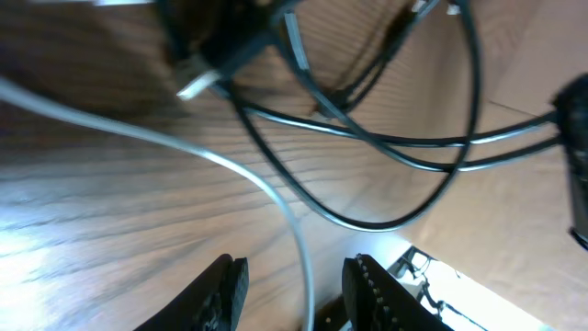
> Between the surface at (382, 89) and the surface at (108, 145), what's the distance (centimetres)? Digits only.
18.7
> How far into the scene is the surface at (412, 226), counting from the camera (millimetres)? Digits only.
657
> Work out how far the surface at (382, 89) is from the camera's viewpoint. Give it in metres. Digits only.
0.223
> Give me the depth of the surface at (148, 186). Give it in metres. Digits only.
0.110
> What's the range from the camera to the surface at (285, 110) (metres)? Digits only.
0.149
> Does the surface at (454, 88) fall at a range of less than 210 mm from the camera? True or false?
false
